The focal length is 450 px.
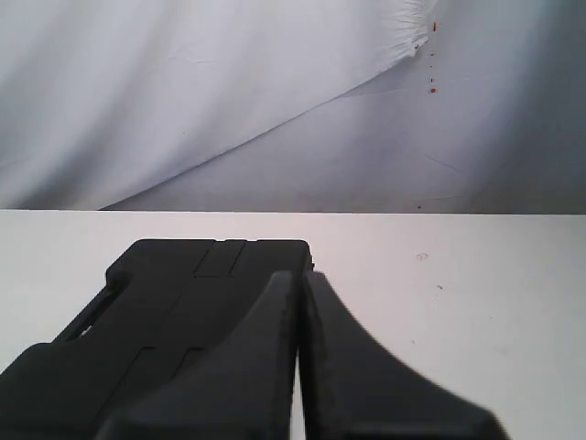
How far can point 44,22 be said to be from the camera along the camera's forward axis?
86.9cm

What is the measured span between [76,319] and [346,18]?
0.660m

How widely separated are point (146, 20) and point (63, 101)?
0.251 metres

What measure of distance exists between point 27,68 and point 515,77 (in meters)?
0.945

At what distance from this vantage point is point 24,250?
669 mm

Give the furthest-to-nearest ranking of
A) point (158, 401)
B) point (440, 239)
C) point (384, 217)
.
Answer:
point (384, 217), point (440, 239), point (158, 401)

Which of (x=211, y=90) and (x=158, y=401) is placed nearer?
(x=158, y=401)

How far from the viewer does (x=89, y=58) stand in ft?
2.934

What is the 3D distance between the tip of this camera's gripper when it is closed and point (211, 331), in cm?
28.1

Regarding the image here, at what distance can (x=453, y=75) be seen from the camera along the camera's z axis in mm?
849

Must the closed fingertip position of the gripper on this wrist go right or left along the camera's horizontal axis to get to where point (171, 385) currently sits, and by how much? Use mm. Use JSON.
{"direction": "left", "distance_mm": 18}

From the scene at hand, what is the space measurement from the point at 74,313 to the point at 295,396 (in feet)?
0.938

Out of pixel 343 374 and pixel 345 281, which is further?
pixel 345 281

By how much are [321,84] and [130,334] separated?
62.8 centimetres

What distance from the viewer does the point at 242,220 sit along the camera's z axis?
0.713 m

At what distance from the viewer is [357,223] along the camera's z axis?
676 mm

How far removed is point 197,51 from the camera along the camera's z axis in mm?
876

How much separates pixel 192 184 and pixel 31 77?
381mm

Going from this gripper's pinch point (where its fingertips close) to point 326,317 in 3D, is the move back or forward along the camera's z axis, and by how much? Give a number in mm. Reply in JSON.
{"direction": "back", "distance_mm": 30}

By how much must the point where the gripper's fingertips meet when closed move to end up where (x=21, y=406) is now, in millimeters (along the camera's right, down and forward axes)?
(-193, 111, 201)

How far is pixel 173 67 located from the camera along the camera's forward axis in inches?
35.14

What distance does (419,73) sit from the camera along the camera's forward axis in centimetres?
85.4

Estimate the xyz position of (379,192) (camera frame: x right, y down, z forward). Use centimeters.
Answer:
(18.7, -1.9, 96.4)

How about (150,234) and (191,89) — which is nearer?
(150,234)

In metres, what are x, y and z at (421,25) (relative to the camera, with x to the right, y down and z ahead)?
(0.232, -0.315, 0.815)

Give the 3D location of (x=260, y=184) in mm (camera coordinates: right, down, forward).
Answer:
(-70, -36, 987)

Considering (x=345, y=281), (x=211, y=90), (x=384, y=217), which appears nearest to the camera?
(x=345, y=281)
